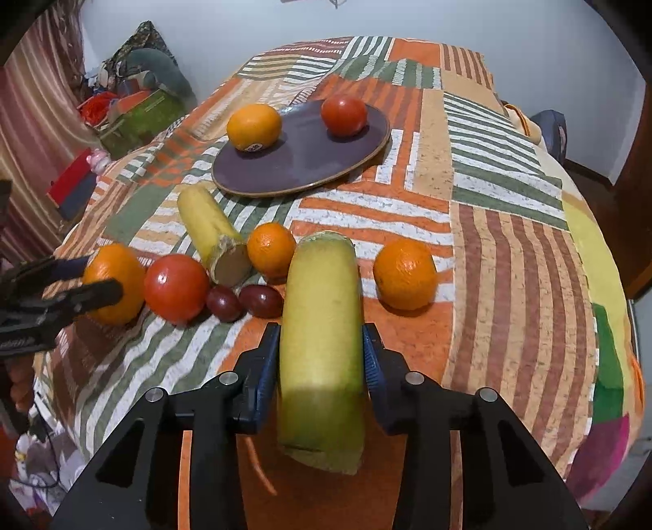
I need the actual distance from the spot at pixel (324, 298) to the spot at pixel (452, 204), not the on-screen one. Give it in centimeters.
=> 14.2 cm
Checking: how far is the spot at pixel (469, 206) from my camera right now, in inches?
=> 6.8 in
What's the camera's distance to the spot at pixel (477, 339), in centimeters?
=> 11.9 cm
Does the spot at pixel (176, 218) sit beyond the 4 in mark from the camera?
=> Yes
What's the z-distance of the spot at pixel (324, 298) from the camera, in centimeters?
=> 10.6 cm
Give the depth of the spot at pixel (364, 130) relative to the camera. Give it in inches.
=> 9.1 in
